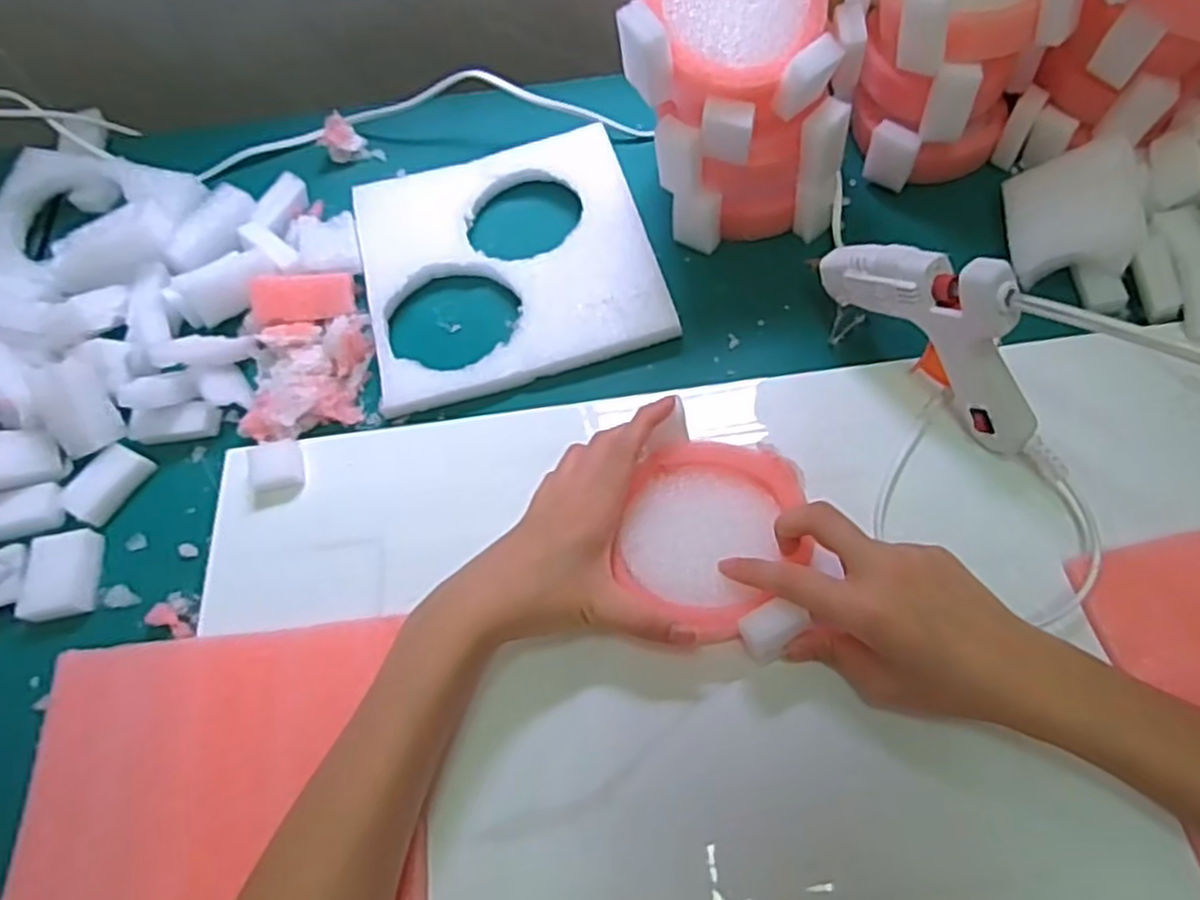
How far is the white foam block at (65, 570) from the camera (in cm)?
41.0
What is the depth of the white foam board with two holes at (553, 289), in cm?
49.8
